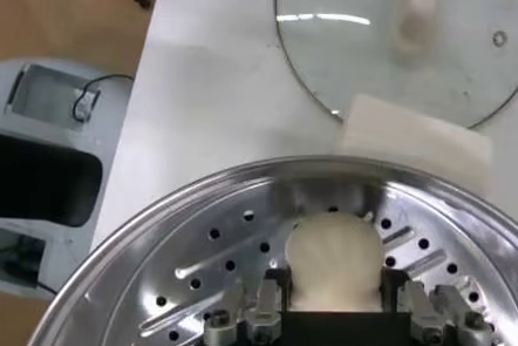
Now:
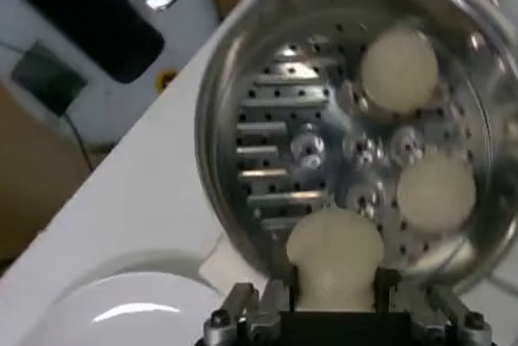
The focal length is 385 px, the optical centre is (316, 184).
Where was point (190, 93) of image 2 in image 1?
hidden
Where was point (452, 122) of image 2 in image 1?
hidden
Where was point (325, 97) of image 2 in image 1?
out of view
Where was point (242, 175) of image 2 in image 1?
out of view
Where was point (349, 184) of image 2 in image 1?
out of view
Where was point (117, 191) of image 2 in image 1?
out of view
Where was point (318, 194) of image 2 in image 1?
out of view
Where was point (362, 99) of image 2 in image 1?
hidden
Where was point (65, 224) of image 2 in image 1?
out of view
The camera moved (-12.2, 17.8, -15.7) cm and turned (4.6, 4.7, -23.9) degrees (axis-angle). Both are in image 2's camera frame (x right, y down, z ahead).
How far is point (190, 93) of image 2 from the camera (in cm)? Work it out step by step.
Match in image 1: hidden, so can't triangulate
Depth ≈ 51.3 cm
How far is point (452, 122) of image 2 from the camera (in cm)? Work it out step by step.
Match in image 1: hidden, so can't triangulate
Depth ≈ 39.8 cm
